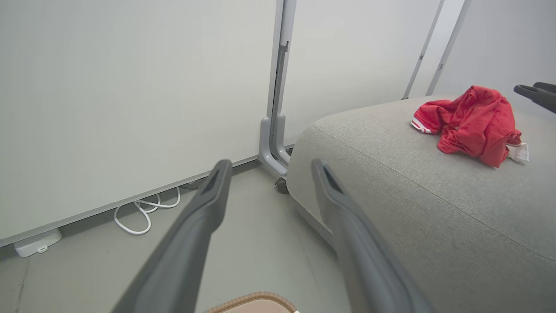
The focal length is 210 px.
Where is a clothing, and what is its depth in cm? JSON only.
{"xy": [471, 120], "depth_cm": 37.8}
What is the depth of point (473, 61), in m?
1.12
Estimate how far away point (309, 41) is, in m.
0.76
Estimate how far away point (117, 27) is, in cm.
42.8
